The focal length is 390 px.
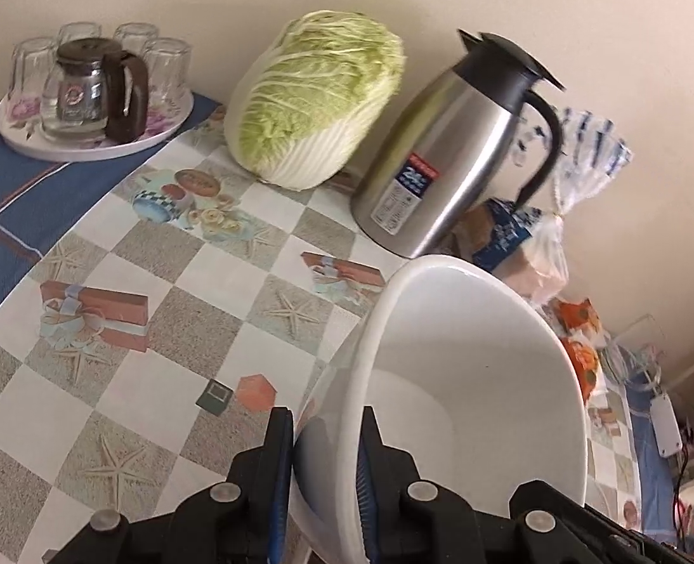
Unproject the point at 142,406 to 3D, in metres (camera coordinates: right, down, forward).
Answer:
(-0.138, 0.083, 0.228)

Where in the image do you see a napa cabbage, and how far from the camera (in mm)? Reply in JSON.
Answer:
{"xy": [313, 99], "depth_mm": 336}

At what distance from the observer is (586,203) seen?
0.51 metres

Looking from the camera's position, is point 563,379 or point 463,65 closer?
point 563,379

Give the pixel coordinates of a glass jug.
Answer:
[91, 99]

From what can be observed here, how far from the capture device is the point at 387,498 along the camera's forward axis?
0.246 ft

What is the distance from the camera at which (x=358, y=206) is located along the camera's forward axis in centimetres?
46.7

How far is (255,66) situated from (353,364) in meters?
0.36

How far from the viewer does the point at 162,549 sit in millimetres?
57

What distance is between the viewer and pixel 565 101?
1.393 feet

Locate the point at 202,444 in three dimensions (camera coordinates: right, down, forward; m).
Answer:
(-0.096, 0.108, 0.231)

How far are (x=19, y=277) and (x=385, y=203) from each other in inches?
14.74

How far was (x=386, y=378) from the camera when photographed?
15.8cm

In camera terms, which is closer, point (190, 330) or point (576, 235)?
point (190, 330)

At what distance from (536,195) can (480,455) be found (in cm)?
35.4

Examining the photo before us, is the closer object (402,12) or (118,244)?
(118,244)

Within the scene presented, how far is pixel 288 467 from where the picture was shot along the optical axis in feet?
0.29

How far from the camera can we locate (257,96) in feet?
1.12

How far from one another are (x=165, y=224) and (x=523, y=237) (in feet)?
1.25
